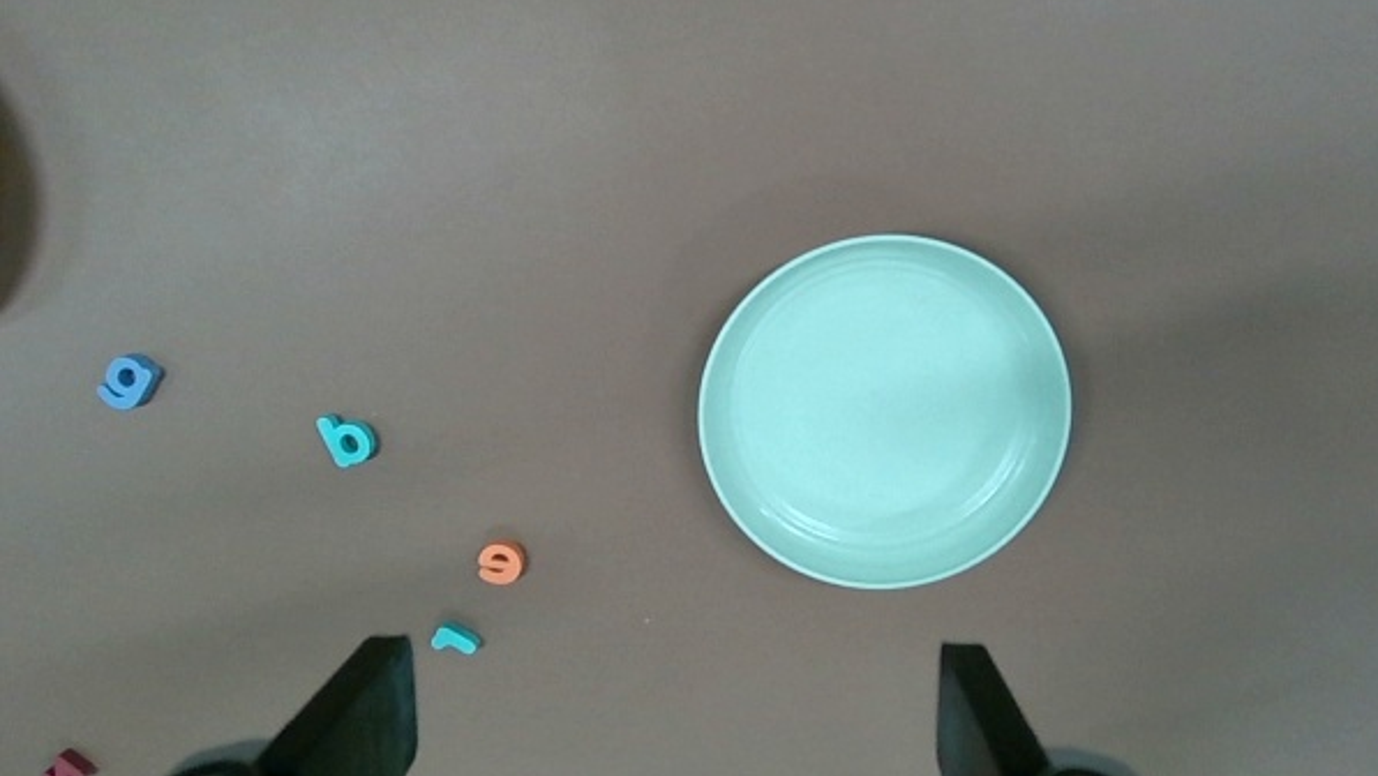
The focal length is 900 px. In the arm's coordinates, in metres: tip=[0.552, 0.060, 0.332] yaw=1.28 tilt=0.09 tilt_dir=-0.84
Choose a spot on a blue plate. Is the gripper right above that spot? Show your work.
Blue plate: pixel (885, 403)
Going straight down, the gripper lands at: (747, 329)
Offset right in the picture ≈ 0.076 m
Offset up in the picture ≈ -0.043 m
Picture right, in the arm's axes = (cos(yaw), sin(yaw)) = (cos(1.28), sin(1.28)) = (0.287, 0.958)
Picture up, in the arm's axes = (-sin(yaw), cos(yaw)) = (-0.958, 0.287)
Move = offset right × picture right + offset up × picture up = 0.076 × (0.287, 0.958) + (-0.043) × (-0.958, 0.287) = (0.063, 0.060) m
Goal = tip + move = (0.552, 0.060) + (0.063, 0.060) = (0.615, 0.120) m
Distance to move = √(0.063² + 0.060²) = 0.087 m
Lined up (within 0.02 m)? 0.087 ≥ 0.02, so no
